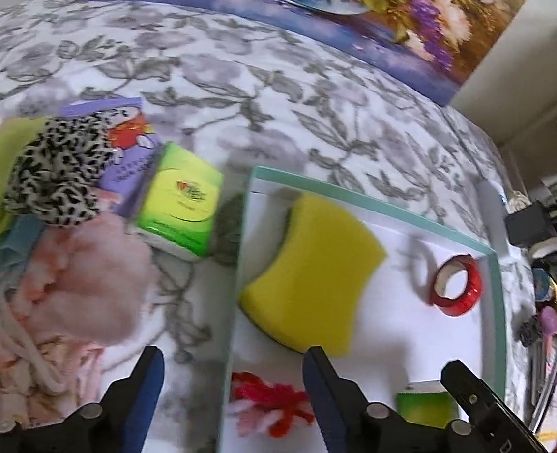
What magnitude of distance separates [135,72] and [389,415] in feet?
1.013

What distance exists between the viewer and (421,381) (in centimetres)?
21.4

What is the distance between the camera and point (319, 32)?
37.0 cm

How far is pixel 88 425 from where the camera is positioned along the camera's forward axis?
0.176 ft

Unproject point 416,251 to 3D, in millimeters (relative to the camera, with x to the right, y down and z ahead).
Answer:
(132, 19, 266)

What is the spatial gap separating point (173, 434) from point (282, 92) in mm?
310

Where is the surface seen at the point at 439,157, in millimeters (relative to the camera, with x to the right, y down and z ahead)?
(218, -99, 358)

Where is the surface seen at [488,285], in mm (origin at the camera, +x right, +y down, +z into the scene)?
(247, 54, 284)

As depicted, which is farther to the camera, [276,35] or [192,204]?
[276,35]

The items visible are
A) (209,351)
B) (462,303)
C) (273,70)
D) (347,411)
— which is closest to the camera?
(347,411)

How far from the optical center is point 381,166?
299 millimetres

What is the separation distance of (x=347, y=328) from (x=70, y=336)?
158 millimetres

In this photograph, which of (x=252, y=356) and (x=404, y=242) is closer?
(x=252, y=356)

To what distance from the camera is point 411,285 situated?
0.813 ft

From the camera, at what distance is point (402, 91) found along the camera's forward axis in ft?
1.325

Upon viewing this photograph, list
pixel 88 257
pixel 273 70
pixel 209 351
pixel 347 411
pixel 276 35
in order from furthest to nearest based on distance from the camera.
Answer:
1. pixel 276 35
2. pixel 273 70
3. pixel 209 351
4. pixel 88 257
5. pixel 347 411

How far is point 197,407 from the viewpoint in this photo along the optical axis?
15.3 centimetres

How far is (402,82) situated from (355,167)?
0.858ft

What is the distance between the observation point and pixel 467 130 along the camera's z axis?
1.509 feet

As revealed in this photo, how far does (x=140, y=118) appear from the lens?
0.614 ft

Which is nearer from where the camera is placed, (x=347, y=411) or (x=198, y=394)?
(x=347, y=411)

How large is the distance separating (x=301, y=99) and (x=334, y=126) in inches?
1.73

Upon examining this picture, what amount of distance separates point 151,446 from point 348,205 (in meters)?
0.221
